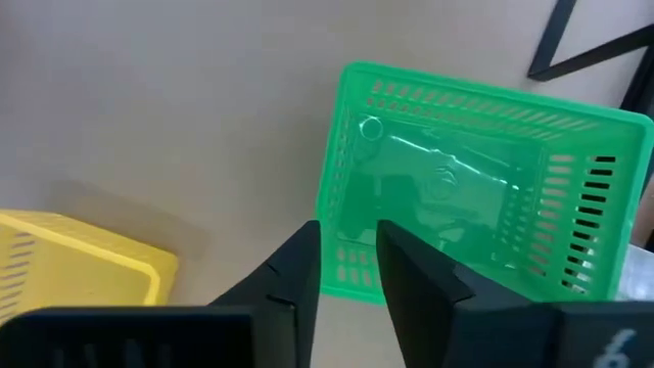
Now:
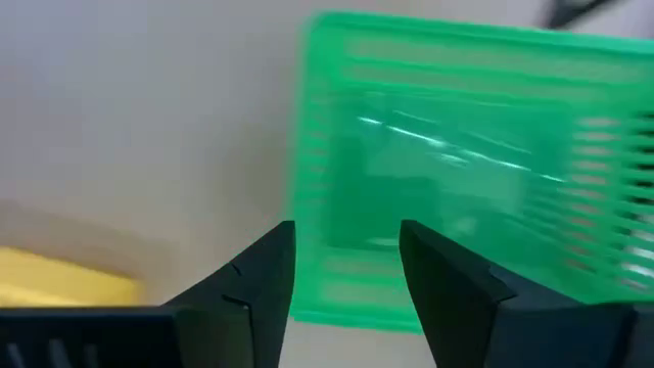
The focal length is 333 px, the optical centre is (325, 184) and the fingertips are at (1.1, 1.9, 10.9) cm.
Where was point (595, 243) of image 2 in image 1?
[551, 254]
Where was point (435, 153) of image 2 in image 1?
[435, 169]
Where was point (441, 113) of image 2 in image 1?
[442, 139]
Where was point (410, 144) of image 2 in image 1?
[414, 161]
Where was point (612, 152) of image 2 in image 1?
[570, 182]
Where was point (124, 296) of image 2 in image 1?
[170, 268]
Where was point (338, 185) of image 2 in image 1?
[349, 188]
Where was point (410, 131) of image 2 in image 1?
[415, 150]
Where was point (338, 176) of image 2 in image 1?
[349, 181]
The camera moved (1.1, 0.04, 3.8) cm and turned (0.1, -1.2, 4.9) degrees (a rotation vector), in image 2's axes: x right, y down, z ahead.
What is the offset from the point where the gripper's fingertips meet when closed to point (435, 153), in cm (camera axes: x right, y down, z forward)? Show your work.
Match in image 1: (435, 169)
Lens distortion: small
Corrected for the turn = (435, 169) rotated by (-0.1, 1.2, -4.9) degrees = (441, 160)
Disparity in y = 160 − 153 = 7 px, too small to triangulate
Estimated depth ≈ 16.6 cm
Right of the camera = (x − centre x) × depth ÷ focal length = (435 − 325) × 16.6 ÷ 333 = 5.5 cm
Down from the camera = (y − centre y) × depth ÷ focal length = (153 − 184) × 16.6 ÷ 333 = -1.5 cm
Offset = (right, down, depth) − fingertips = (5.5, -1.5, 16.6) − (1.1, 1.9, 10.9) = (4.4, -3.4, 5.7) cm
Between the fingers? no
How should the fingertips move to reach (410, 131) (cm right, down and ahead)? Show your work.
Match in image 1: (415, 150)
Lens distortion: small
Corrected for the turn = (415, 150) rotated by (-0.1, 1.2, -4.9) degrees = (419, 142)
Disparity in y = 142 − 131 = 11 px
Pixels from centre = 142 − 184 = -42 px
Depth = (focal length × move down − pixels from centre × move ahead) ÷ disparity = (333 × 0.04 − (-42) × 3.8) ÷ 11 = (13.32 − (-159.6)) ÷ 11 = 172.92 ÷ 11 = 15.7 cm
Right of the camera = (x − centre x) × depth ÷ focal length = (410 − 325) × 15.7 ÷ 333 = 4.0 cm
Down from the camera = (y − centre y) × depth ÷ focal length = (131 − 184) × 15.7 ÷ 333 = -2.5 cm
Offset = (right, down, depth) − fingertips = (4.0, -2.5, 15.7) − (1.1, 1.9, 10.9) = (2.9, -4.4, 4.8) cm
Between the fingers? no
